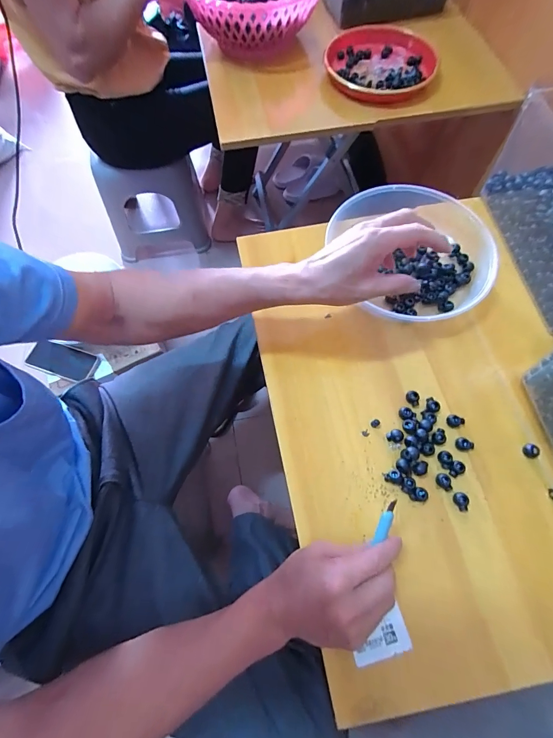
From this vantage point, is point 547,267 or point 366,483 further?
point 547,267

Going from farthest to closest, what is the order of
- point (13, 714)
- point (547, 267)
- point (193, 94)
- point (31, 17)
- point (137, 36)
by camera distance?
point (193, 94), point (137, 36), point (31, 17), point (547, 267), point (13, 714)

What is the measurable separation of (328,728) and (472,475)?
12.70 inches

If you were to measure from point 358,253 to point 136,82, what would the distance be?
2.405 feet

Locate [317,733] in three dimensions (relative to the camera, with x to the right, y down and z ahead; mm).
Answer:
(43, 403, 367)

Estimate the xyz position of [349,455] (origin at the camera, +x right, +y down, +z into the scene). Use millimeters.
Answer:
(86, 105, 410)

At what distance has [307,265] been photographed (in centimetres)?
35.3

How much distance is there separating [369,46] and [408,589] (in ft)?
3.257

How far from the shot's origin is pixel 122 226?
1.057m

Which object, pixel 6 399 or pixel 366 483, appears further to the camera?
pixel 366 483

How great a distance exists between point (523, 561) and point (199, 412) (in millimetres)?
446

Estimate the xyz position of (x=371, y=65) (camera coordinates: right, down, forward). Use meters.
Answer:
(0.191, -0.624, 0.713)

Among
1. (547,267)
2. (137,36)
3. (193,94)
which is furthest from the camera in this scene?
(193,94)

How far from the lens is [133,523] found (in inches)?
17.84

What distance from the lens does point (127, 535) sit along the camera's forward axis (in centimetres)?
44.4

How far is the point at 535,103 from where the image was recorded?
1.507ft

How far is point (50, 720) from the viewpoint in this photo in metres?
0.272

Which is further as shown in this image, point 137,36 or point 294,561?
point 137,36

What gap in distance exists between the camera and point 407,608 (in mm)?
356

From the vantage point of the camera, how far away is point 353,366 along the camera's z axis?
451 millimetres

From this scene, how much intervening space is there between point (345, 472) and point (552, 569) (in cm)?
22.7

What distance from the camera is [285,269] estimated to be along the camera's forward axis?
1.180 ft

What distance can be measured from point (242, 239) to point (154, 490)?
0.412 metres
